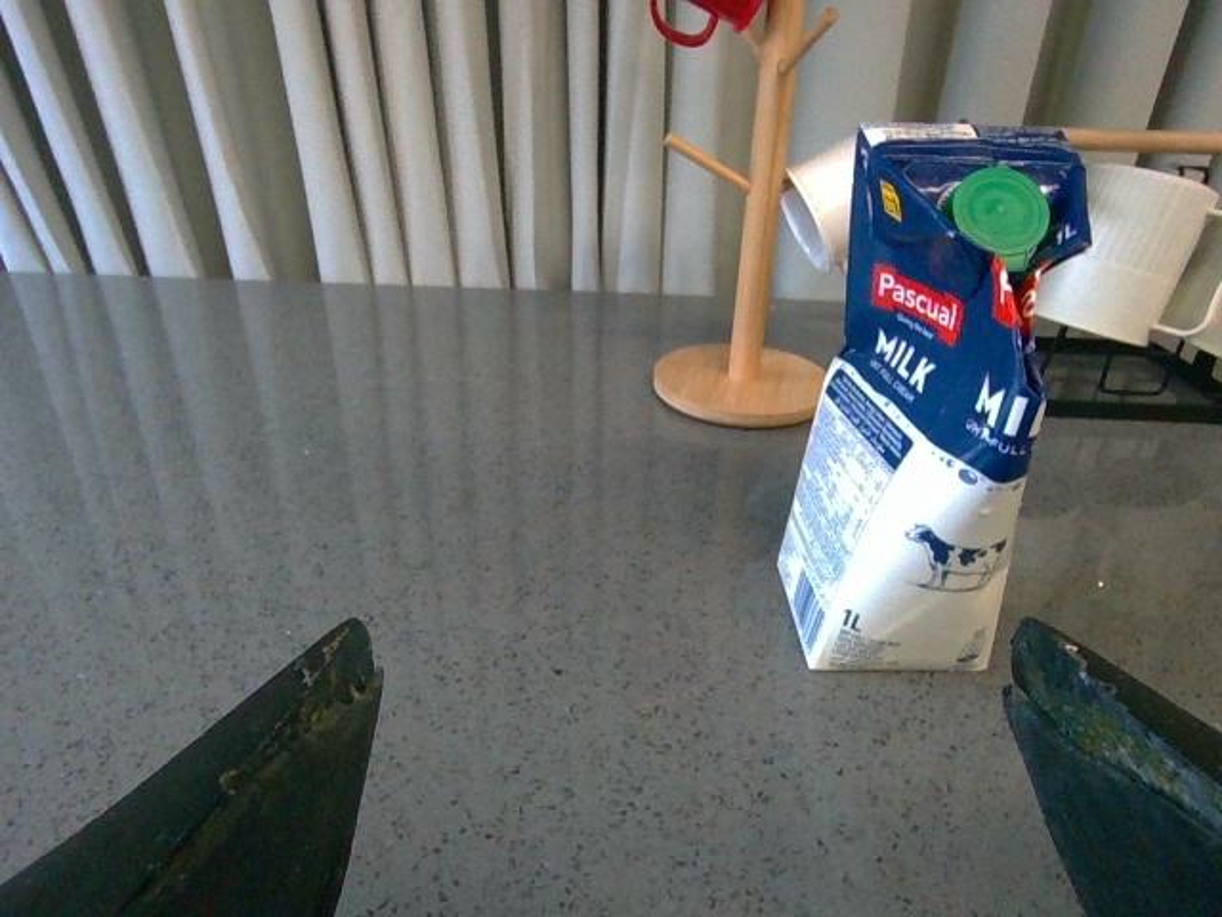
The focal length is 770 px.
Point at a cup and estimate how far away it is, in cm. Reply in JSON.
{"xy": [1114, 291], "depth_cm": 45.3}
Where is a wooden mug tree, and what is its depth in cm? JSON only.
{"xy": [745, 383], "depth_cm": 51.8}
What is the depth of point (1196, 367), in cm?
55.8
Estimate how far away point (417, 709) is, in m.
0.275
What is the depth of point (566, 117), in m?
0.658
